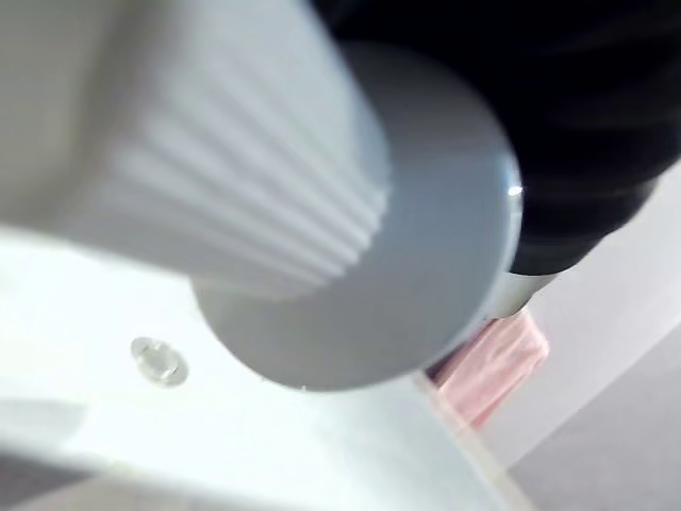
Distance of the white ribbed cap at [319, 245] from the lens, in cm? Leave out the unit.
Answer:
8.0
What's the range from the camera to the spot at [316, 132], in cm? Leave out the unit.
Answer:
7.4
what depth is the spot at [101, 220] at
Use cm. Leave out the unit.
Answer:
7.3
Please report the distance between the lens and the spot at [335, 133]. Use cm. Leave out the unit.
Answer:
7.0
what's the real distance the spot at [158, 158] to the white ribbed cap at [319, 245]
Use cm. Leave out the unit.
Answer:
3.9
